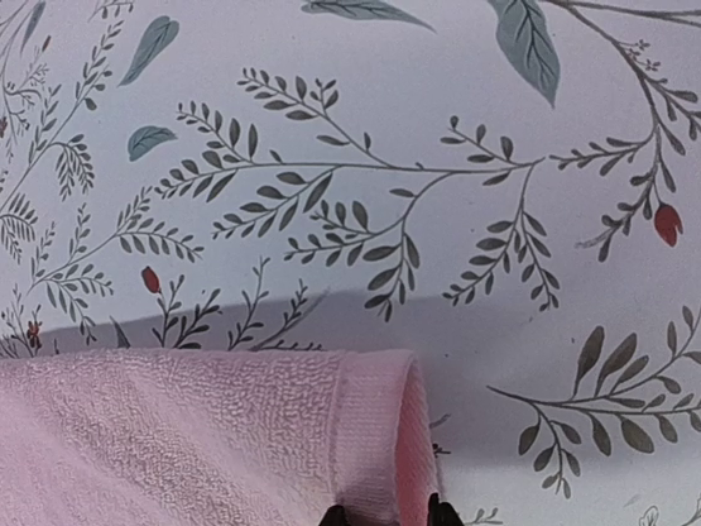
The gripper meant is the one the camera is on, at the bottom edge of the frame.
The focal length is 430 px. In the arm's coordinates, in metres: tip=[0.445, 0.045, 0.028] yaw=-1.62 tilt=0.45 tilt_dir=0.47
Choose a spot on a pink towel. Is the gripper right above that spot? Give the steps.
Pink towel: pixel (147, 477)
Spot straight below the gripper: (389, 521)
Offset right in the picture ≈ -0.082 m
Offset up in the picture ≈ -0.005 m (measured in the arm's xy plane; from this camera angle, the point appears above the landing spot)
Picture right, in the arm's axes = (cos(yaw), sin(yaw)) = (cos(-1.62), sin(-1.62)) = (-0.049, -0.999)
Picture up, in the arm's axes = (-sin(yaw), cos(yaw)) = (0.999, -0.049)
Move = offset right * picture right + offset up * picture up = -0.082 * (-0.049, -0.999) + (-0.005) * (0.999, -0.049) = (-0.001, 0.082) m
Goal = tip + move = (0.445, 0.045) + (-0.001, 0.082) = (0.444, 0.127) m
Length of the move = sqrt((-0.001)^2 + 0.082^2) = 0.082 m
Lined up (within 0.02 m)? 0.082 >= 0.02, so no
